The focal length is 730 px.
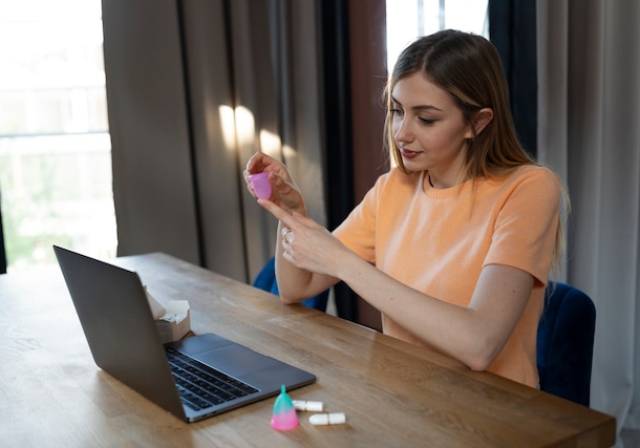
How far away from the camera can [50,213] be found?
304 centimetres

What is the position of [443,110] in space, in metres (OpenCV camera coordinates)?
(0.26, -0.24, 1.53)

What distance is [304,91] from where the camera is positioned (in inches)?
124

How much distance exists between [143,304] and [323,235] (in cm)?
47

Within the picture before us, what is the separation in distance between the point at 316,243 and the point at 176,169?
1643mm

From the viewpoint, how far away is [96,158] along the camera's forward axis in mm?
3071

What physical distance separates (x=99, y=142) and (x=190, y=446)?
229 cm

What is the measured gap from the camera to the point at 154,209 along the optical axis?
9.61 ft

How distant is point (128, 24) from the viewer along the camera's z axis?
2786 millimetres

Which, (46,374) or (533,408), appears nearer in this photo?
(533,408)

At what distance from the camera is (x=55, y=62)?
2.92 meters

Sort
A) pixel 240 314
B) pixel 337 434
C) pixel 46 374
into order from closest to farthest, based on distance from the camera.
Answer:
pixel 337 434
pixel 46 374
pixel 240 314

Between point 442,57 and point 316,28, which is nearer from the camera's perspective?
point 442,57

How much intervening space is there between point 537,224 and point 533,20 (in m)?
1.61

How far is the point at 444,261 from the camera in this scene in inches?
61.9

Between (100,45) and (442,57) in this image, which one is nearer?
(442,57)

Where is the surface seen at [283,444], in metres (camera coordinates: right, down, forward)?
(-0.05, 0.30, 0.98)

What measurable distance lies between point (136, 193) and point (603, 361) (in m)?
1.92

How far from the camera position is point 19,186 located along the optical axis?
9.66ft

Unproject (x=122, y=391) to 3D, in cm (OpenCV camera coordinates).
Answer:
(-33, 28, 122)

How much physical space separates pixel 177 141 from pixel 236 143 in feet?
0.82

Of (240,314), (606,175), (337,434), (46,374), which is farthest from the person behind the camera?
(606,175)

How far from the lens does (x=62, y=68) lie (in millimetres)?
2935
